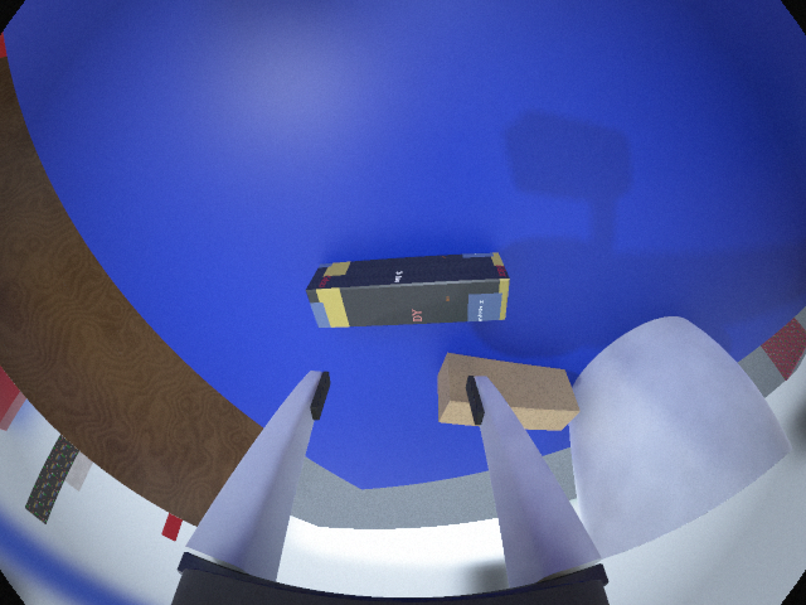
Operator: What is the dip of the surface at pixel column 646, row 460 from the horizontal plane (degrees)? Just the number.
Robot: 87
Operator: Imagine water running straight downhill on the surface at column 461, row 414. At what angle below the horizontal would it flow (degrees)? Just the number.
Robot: 0
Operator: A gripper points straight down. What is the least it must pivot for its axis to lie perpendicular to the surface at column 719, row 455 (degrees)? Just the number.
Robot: 89
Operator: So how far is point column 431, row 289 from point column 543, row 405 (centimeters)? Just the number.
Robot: 10.9
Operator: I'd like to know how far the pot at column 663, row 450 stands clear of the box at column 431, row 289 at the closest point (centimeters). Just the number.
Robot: 10.0
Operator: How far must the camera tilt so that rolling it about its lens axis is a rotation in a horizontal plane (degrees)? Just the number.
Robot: 36
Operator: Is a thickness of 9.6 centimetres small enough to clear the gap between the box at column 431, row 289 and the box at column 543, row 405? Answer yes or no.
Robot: no
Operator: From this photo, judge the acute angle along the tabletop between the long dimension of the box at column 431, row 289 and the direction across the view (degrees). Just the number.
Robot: 6
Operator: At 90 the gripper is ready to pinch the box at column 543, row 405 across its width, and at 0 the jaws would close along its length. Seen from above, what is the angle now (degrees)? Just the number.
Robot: 9
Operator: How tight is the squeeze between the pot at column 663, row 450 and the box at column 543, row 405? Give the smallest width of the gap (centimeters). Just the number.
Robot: 1.0
